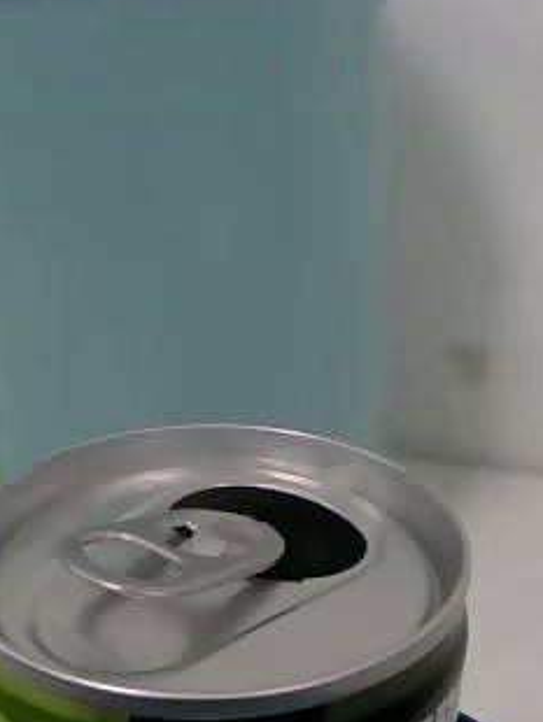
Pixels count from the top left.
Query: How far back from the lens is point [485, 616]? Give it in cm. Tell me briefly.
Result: Seen from the camera, point [485, 616] lies at a depth of 33.4 cm.
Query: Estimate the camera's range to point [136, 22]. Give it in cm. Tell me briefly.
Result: The camera sees point [136, 22] at a depth of 22.3 cm.
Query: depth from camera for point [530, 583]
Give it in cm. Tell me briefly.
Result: Point [530, 583] lies at roughly 35.0 cm from the camera.
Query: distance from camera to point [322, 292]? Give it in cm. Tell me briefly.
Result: From the viewpoint of this photo, point [322, 292] is 27.9 cm away.
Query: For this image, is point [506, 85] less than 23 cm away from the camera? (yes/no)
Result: no
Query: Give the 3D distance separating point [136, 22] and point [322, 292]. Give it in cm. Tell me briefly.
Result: A string stretched from point [136, 22] to point [322, 292] would measure 9.5 cm.
